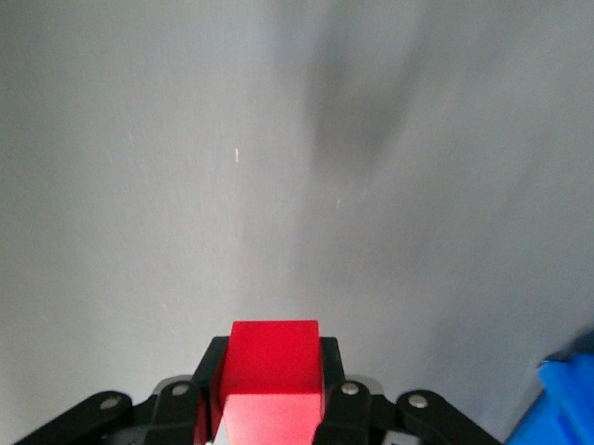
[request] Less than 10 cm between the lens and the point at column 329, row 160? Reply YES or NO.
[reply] NO
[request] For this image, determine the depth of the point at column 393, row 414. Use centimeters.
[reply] Looks like 11.0 cm.
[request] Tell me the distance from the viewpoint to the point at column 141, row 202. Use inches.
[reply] Roughly 9.5 in from the viewpoint.
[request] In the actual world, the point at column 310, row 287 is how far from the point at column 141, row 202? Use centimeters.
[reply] Just about 12.9 cm.
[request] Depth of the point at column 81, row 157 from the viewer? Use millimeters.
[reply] Its depth is about 226 mm.
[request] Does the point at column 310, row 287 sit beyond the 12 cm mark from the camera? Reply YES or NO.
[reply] YES
